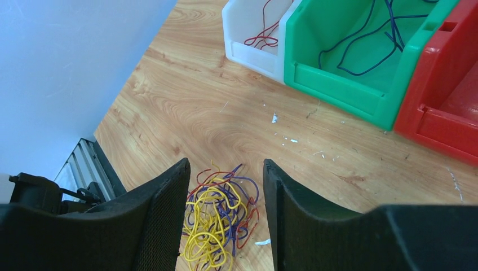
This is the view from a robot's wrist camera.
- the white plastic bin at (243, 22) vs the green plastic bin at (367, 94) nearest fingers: the green plastic bin
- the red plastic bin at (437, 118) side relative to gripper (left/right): right
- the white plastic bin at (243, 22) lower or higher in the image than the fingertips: higher
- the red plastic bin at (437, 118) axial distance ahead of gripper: 3.0 cm
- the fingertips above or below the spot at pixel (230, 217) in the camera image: above
